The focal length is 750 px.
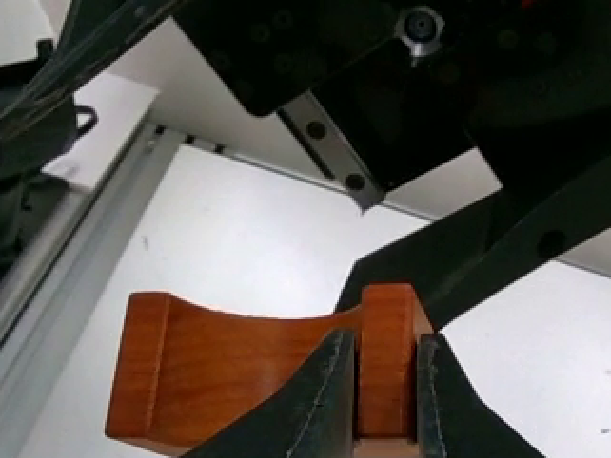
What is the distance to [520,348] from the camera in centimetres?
61.4

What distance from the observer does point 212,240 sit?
0.62m

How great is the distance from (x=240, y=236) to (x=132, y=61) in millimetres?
242

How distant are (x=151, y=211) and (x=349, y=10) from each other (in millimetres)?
462

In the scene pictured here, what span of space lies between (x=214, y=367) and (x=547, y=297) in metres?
0.59

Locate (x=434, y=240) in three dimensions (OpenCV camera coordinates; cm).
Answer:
(3.6, 0.3, 20.4)

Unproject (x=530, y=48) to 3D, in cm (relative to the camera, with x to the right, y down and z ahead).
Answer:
(5.7, -4.6, 18.5)

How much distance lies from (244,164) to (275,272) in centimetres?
15.6

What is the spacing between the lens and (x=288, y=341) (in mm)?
165

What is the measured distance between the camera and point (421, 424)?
3.88 inches

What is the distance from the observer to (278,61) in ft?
0.65

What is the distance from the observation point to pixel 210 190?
67.2cm

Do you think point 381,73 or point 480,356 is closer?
point 381,73

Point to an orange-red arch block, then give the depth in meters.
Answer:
(219, 369), 0.160 meters

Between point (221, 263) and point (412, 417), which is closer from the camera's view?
point (412, 417)

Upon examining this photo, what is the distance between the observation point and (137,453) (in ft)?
1.45

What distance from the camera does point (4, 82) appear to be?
435mm

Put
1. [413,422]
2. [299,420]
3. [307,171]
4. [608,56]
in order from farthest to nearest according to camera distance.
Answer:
[307,171] → [608,56] → [413,422] → [299,420]
